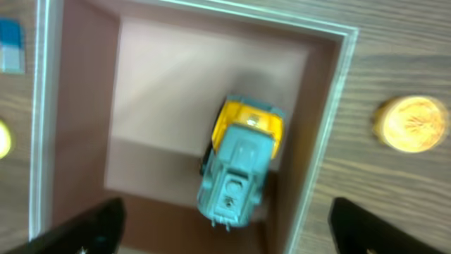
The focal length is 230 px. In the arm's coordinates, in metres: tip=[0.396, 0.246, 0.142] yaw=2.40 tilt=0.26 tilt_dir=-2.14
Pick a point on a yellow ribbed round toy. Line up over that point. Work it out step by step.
Yellow ribbed round toy: at (411, 126)
Spot straight below the gripper: (228, 152)
Error right in the image ≈ 0.165 m
Error up in the image ≈ 0.015 m
Image right, in the arm's axes = (cos(yaw), sin(yaw)) = (cos(2.40), sin(2.40)) = (-0.737, 0.675)
Image up, in the arm's axes = (-sin(yaw), cos(yaw)) = (-0.675, -0.737)
Move = error right × image right + error up × image up = 0.165 × (-0.737, 0.675) + 0.015 × (-0.675, -0.737) = (-0.132, 0.100) m
Goal = tip + move = (0.396, 0.246) + (-0.132, 0.100) = (0.264, 0.346) m
Distance to move = √((-0.132)² + 0.100²) = 0.166 m
Lined up before moving (within 0.02 m)? 0.166 ≥ 0.02, so no
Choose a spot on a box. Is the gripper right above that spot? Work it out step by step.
Box: at (153, 57)
Spot straight below the gripper: (228, 152)
Error right in the image ≈ -0.080 m
Error up in the image ≈ 0.079 m
Image right, in the arm's axes = (cos(yaw), sin(yaw)) = (cos(2.40), sin(2.40)) = (-0.737, 0.675)
Image up, in the arm's axes = (-sin(yaw), cos(yaw)) = (-0.675, -0.737)
Move = error right × image right + error up × image up = -0.080 × (-0.737, 0.675) + 0.079 × (-0.675, -0.737) = (0.006, -0.112) m
Goal = tip + move = (0.396, 0.246) + (0.006, -0.112) = (0.402, 0.134) m
Distance to move = √(0.006² + (-0.112)²) = 0.112 m
Lined up (within 0.02 m)? 0.112 ≥ 0.02, so no
